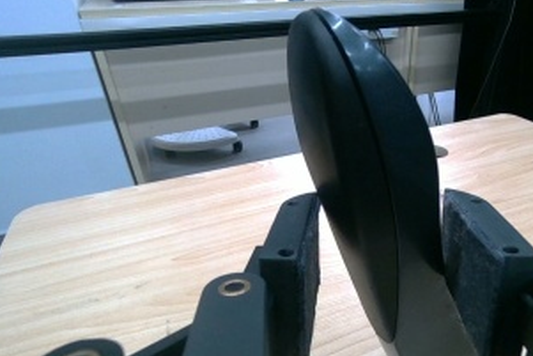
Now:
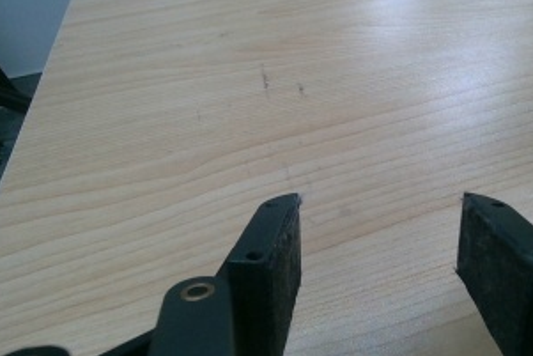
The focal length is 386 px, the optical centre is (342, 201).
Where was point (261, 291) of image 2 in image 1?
on the gripper
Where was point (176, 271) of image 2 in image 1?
out of view
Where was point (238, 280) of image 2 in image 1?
on the gripper
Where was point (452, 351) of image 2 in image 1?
out of view
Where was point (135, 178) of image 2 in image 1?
out of view
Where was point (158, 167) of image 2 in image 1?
out of view
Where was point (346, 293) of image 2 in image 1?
out of view
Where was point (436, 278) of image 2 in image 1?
out of view
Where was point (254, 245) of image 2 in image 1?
on the gripper
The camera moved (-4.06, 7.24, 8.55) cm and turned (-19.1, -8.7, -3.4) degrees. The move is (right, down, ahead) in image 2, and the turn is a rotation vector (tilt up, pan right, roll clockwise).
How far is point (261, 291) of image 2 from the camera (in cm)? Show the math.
Same point in image 1: it moves with the camera, so can't triangulate
Estimated depth ≈ 7.4 cm
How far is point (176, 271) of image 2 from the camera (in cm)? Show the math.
Same point in image 1: out of view, so can't triangulate
Estimated depth ≈ 16.1 cm
